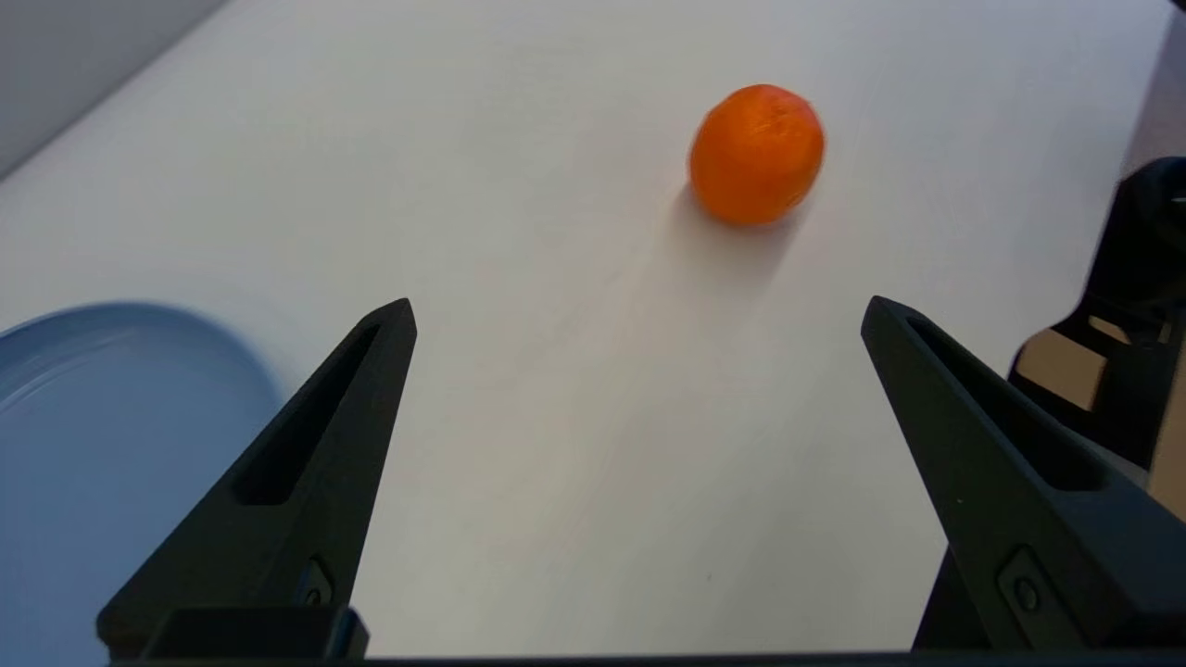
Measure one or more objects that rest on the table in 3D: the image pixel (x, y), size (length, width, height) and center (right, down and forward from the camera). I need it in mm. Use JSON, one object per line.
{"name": "orange ball", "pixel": [758, 153], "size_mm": [64, 60, 71], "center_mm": [90, -91, 343]}

